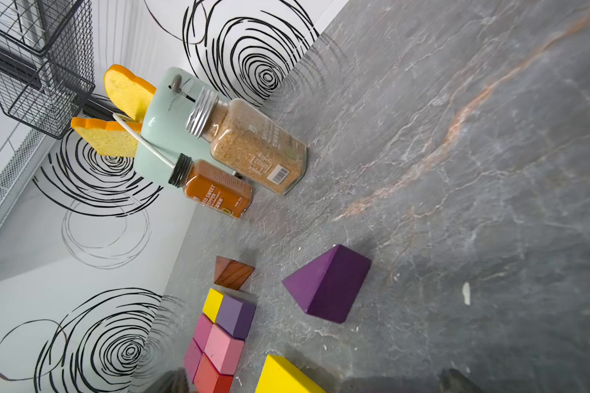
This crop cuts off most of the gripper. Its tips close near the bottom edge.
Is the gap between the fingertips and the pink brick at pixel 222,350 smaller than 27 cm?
yep
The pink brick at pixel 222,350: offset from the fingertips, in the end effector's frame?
left by 8.7 cm, then down by 11.7 cm, then forward by 11.4 cm
